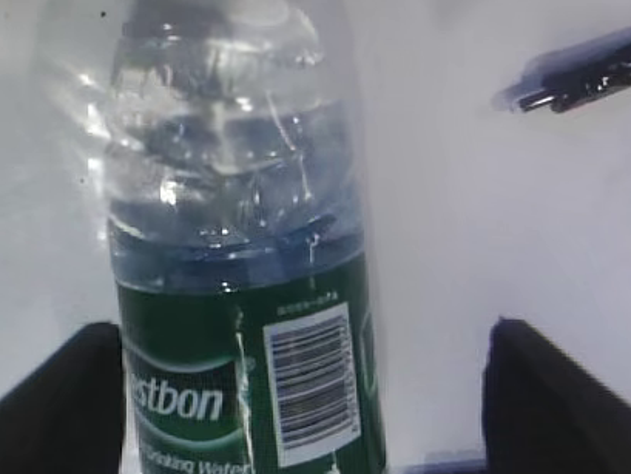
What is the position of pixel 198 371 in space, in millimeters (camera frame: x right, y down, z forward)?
(-24, 28, 160)

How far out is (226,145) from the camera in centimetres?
15.5

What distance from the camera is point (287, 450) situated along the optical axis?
16.5 centimetres

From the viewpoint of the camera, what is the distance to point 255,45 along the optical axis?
0.515 feet

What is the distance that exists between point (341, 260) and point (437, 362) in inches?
2.97

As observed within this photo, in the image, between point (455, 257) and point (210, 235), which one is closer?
point (210, 235)

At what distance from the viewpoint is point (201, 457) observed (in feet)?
0.543

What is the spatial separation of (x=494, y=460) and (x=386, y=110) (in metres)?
0.111

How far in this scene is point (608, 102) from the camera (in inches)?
8.52

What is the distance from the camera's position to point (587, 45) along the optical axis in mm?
212

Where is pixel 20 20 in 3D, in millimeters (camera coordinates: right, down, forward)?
(-75, -55, 187)

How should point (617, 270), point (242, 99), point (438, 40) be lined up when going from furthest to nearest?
point (617, 270) > point (438, 40) > point (242, 99)

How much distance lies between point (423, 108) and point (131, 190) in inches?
3.48

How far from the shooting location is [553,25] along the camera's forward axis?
20.9 cm

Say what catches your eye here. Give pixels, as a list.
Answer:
- water bottle [236,295]

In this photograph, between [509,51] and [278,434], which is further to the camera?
[509,51]

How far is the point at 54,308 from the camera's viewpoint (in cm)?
20.6
